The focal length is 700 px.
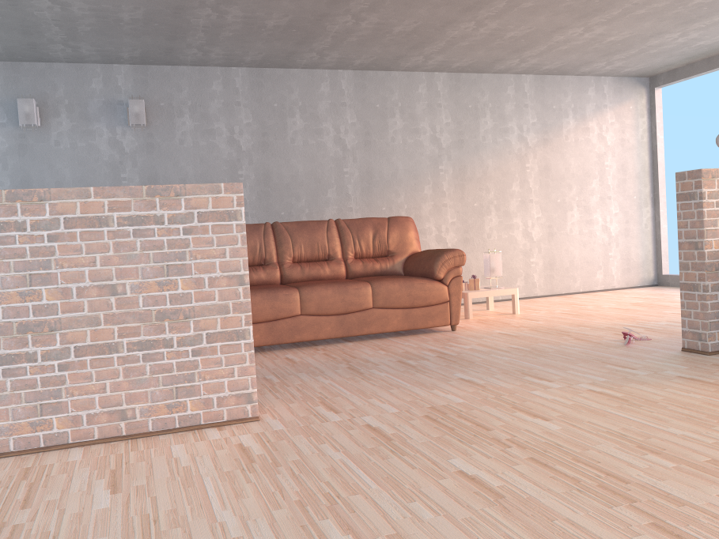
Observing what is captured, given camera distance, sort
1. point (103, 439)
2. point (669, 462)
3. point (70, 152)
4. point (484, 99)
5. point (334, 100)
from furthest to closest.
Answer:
point (484, 99)
point (334, 100)
point (70, 152)
point (103, 439)
point (669, 462)

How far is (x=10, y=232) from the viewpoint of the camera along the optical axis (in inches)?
110

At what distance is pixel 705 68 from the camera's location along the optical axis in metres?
7.38

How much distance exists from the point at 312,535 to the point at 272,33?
464 cm

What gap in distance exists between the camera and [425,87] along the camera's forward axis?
23.9ft

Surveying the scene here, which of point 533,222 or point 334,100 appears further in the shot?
point 533,222

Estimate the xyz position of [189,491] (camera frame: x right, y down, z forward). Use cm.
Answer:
(-55, 72, 227)

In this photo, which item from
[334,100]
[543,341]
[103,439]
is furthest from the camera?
[334,100]

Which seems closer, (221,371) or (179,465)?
(179,465)

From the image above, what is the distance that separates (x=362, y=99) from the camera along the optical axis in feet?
23.2

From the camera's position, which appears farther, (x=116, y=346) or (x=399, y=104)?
(x=399, y=104)

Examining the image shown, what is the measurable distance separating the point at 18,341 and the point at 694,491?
249 centimetres

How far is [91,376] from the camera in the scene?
2909mm

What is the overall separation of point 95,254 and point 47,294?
241 mm

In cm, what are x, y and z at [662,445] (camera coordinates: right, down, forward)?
(105, 61, 241)

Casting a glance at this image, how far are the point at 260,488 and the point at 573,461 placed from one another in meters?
1.03

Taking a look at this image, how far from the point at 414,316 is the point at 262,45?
8.71 ft

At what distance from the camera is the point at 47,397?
9.38ft

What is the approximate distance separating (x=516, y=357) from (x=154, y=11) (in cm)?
346

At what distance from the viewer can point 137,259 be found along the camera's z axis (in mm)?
2954

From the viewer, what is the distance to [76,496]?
230 centimetres

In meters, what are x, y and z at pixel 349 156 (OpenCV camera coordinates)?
(-0.10, -1.14, 7.05)

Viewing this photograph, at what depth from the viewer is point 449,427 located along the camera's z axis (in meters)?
2.81
